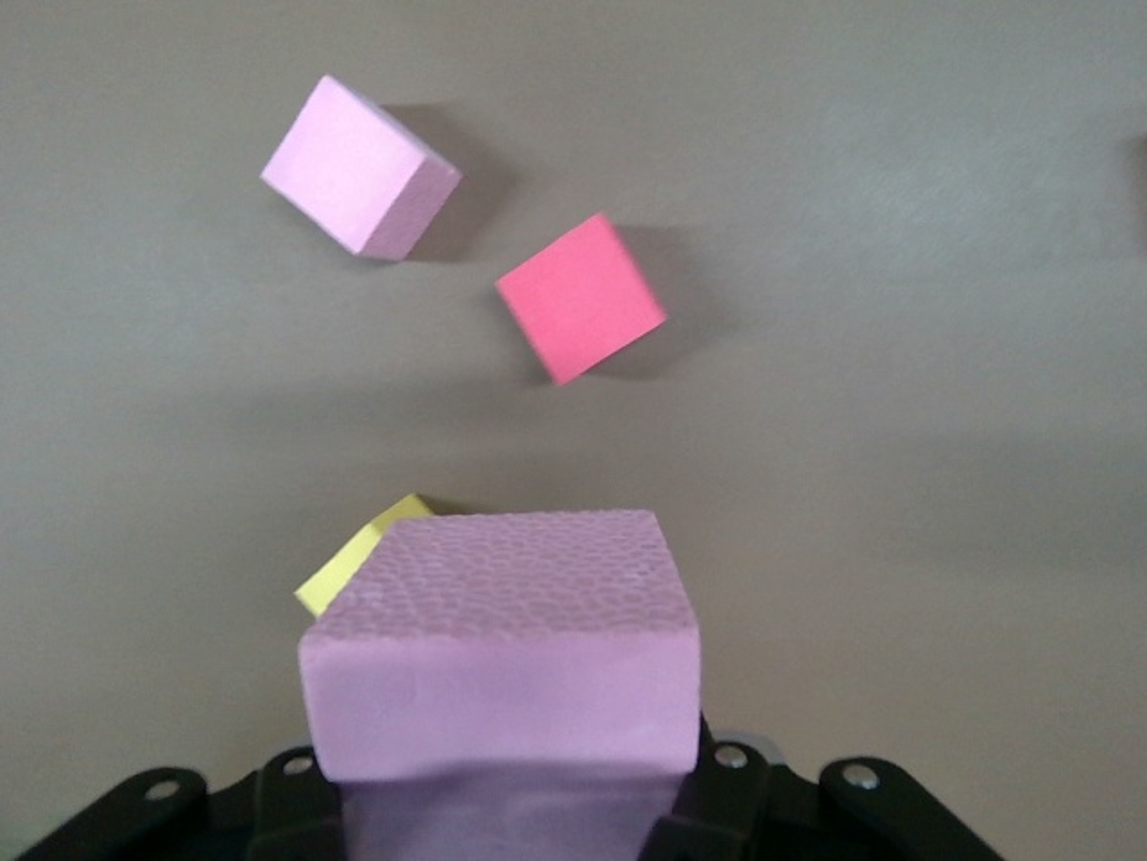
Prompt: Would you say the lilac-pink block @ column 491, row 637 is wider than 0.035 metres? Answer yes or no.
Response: yes

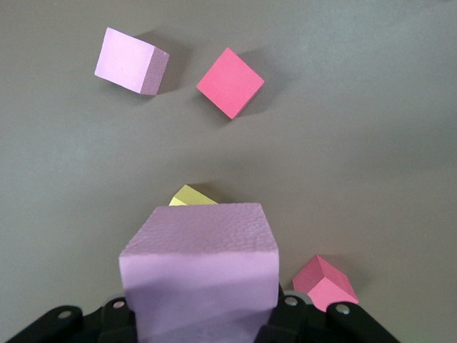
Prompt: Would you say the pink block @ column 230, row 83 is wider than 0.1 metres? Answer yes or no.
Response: no

